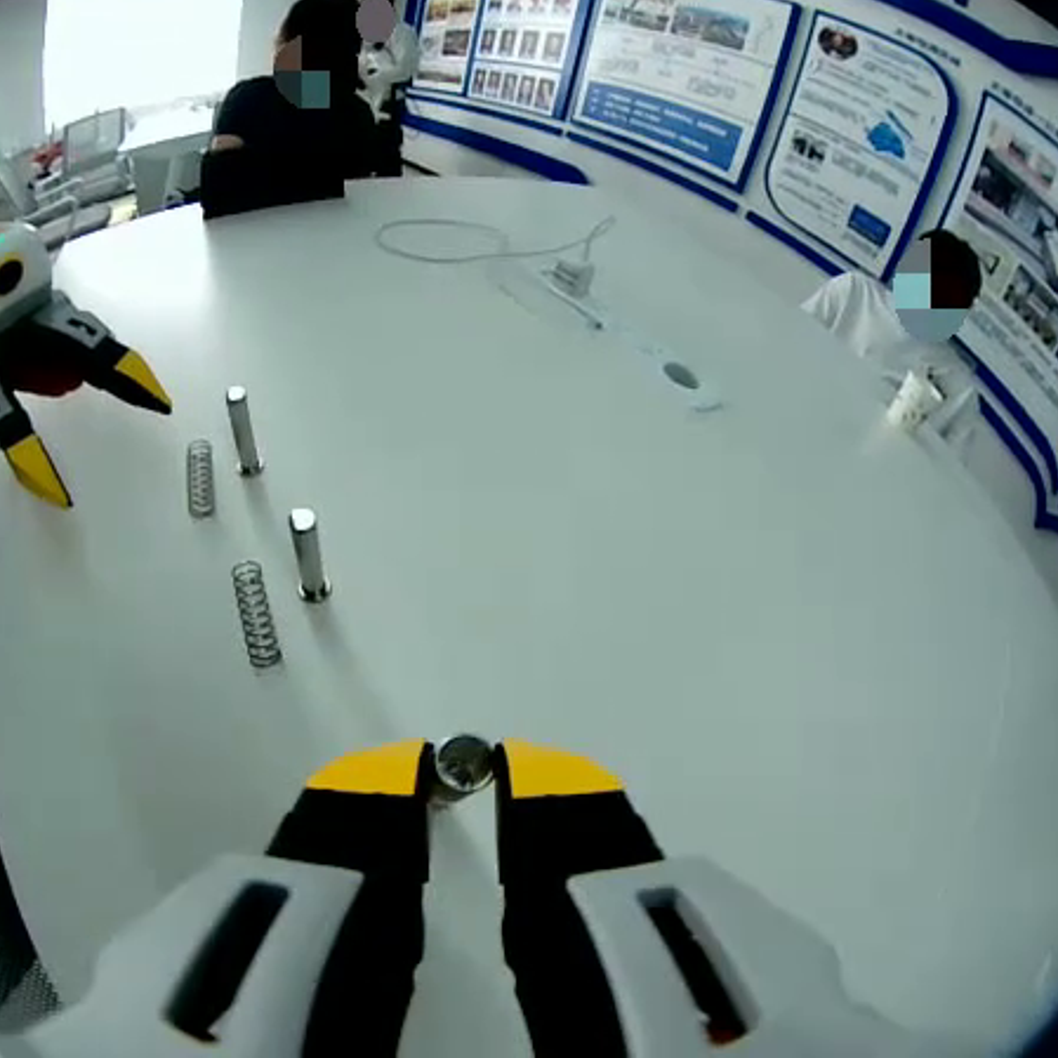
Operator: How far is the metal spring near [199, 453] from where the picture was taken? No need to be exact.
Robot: Estimated at 11 inches.
